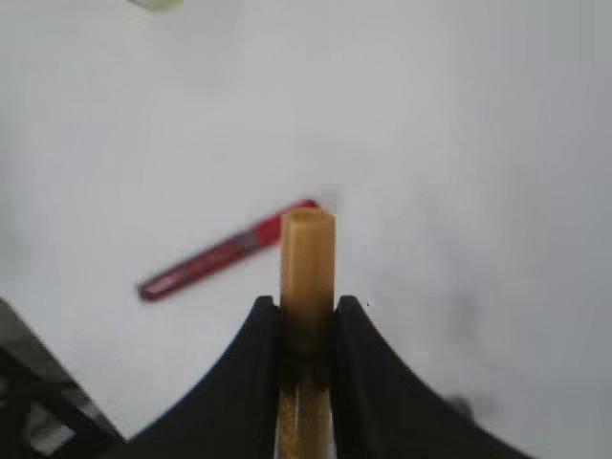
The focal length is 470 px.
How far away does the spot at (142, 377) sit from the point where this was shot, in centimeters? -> about 30.3 cm
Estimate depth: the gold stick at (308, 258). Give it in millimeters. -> about 104 mm
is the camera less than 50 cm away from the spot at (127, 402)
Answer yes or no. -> yes
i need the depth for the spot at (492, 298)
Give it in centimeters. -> about 20.7 cm
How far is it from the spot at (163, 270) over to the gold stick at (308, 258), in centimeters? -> about 20.8 cm
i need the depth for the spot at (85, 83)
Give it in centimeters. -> about 30.7 cm
